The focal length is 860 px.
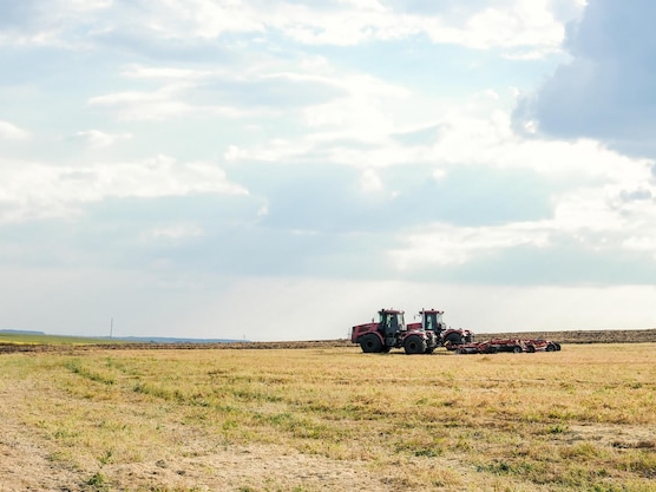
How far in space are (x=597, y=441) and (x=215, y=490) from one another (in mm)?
9178

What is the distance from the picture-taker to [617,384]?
3250 centimetres

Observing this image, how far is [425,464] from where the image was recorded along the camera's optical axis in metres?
17.4

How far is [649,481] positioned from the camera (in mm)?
15541

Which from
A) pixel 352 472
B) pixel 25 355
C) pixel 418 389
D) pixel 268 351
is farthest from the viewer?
pixel 268 351

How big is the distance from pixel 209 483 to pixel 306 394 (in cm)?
1421

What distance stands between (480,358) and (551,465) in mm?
36859

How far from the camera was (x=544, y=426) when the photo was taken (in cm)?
2172

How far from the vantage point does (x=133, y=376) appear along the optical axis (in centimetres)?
4025

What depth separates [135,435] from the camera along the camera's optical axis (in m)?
20.9

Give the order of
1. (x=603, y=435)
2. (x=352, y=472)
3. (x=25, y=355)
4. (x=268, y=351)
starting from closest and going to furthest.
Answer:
(x=352, y=472)
(x=603, y=435)
(x=25, y=355)
(x=268, y=351)

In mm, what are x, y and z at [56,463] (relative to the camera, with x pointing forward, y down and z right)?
(17378, 4400, -5510)

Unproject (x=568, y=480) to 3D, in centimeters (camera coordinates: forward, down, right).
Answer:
(1592, 433, 443)

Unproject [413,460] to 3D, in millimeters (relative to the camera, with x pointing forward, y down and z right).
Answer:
(17926, 4469, 1779)

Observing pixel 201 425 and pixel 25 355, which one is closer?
pixel 201 425

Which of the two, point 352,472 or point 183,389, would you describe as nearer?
point 352,472

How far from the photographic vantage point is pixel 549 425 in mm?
21922

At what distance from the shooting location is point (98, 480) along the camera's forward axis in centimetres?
1536

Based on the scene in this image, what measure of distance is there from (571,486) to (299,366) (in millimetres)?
30746

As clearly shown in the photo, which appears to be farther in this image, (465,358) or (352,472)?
(465,358)

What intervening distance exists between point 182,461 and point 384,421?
7278 millimetres

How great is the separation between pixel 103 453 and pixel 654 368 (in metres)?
29.8

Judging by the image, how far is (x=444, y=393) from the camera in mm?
29138
